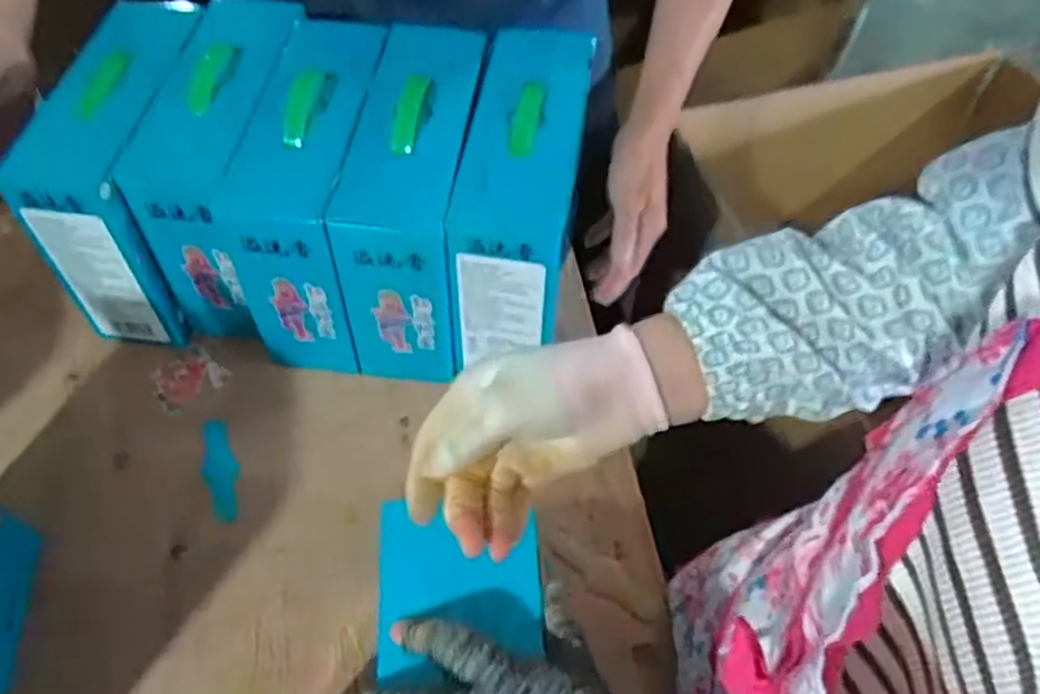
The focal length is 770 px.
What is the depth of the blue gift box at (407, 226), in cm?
74.8
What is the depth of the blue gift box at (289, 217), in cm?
76.1
